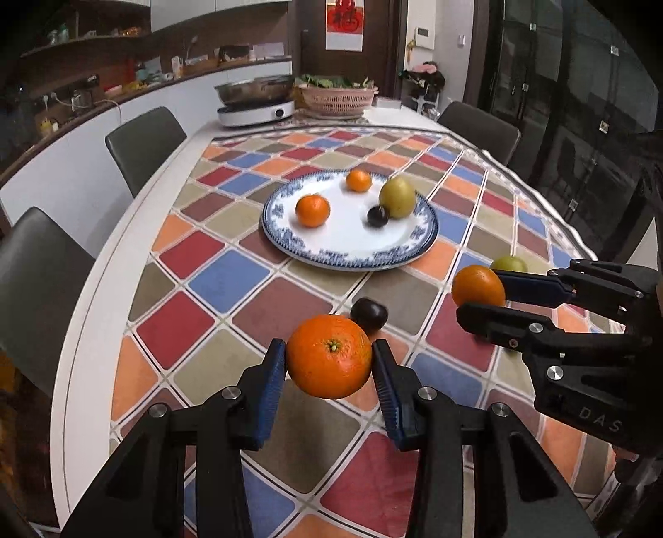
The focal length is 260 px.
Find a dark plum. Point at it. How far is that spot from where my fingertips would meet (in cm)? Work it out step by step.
Where the fingertips would meet: at (328, 347), depth ≈ 13.1 cm
Dark plum: at (369, 313), depth ≈ 19.4 cm
Ahead = object depth - fingertip depth = 19.4 - 13.1 = 6.3 cm
Right of the fingertips ≈ 3.1 cm
Down from the fingertips ≈ -1.0 cm
Distance = √(ahead² + right² + down²) = √(6.3² + 3.1² + (-1.0)²) = 7.1 cm
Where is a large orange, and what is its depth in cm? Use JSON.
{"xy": [330, 361], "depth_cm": 10.2}
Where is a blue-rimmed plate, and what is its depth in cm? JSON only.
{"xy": [332, 259], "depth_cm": 24.5}
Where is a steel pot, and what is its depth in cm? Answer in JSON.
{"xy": [257, 97], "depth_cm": 56.4}
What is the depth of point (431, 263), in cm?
26.2
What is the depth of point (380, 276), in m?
0.249
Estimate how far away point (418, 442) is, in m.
0.064
